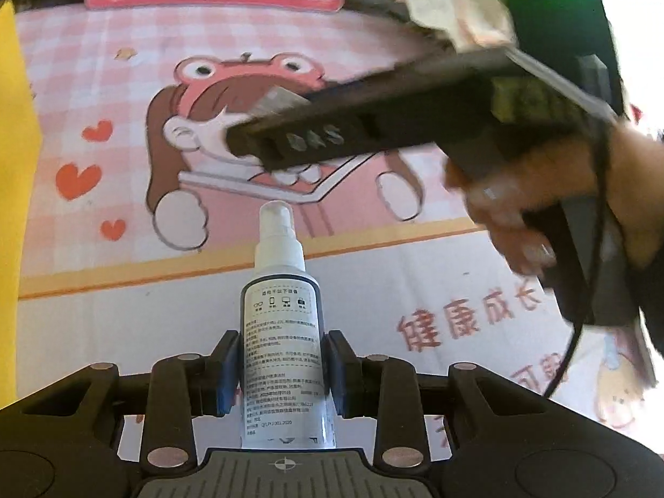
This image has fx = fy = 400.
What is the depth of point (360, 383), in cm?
9.9
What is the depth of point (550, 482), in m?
0.046
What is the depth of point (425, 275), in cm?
26.0
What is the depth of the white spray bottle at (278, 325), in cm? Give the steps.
True size ≈ 2.8 cm
Edge pixels: (240, 325), (322, 325)
Apparent size = 322 − 240 = 82 px
Depth = focal length × true size ÷ apparent size = 400 × 2.8 ÷ 82 = 13.7 cm
